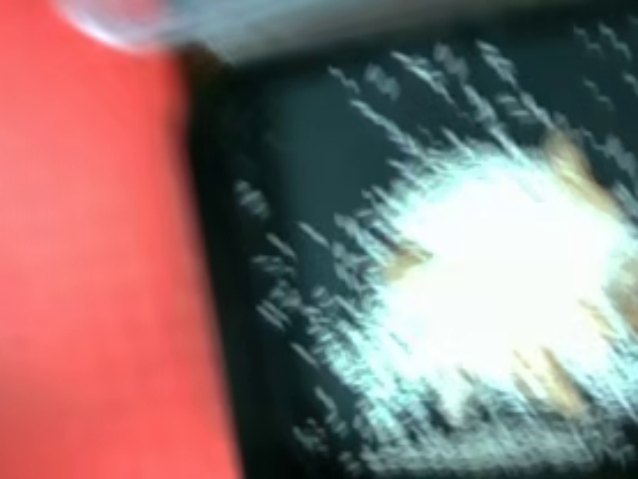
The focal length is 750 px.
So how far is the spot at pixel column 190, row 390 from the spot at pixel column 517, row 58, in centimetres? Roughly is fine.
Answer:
19 centimetres.
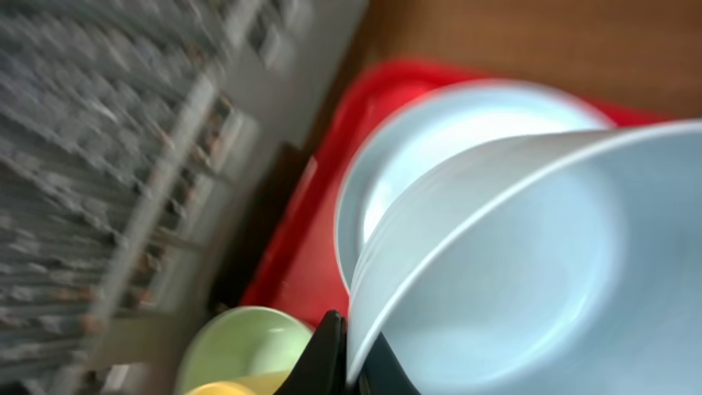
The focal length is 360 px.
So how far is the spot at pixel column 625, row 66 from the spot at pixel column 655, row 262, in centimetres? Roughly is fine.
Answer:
19 centimetres.
